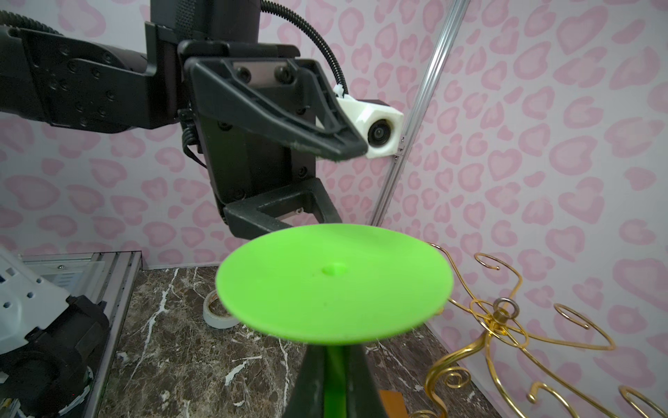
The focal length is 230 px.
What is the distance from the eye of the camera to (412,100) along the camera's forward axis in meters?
0.753

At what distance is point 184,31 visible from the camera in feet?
0.544

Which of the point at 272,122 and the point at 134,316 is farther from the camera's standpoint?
the point at 134,316

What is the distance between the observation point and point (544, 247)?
493 millimetres

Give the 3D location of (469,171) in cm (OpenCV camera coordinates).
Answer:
(37.2, -9.8, 63.5)

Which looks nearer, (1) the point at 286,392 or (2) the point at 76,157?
(1) the point at 286,392

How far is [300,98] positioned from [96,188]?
2.065 feet

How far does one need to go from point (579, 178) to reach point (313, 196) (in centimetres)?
58.4

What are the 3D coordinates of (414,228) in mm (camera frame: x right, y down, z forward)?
(273, 57, 777)

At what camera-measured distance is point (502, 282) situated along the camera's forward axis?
0.555 meters

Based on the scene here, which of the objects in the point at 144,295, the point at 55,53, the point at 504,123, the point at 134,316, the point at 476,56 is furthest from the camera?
the point at 476,56

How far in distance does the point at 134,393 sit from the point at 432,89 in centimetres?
95.4

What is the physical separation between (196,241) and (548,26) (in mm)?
980

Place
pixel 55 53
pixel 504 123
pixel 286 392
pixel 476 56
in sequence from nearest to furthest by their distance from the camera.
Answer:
pixel 55 53, pixel 286 392, pixel 504 123, pixel 476 56

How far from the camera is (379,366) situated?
524 mm

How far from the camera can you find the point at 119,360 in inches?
15.70

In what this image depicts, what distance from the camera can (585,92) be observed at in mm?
455

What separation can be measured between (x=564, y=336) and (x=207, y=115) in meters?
0.681

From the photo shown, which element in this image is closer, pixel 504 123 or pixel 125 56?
pixel 125 56

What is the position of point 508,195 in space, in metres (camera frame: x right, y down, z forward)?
(0.419, -0.033, 0.555)

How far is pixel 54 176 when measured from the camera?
47.4 cm

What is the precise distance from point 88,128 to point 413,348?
69.1cm

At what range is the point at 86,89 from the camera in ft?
0.534
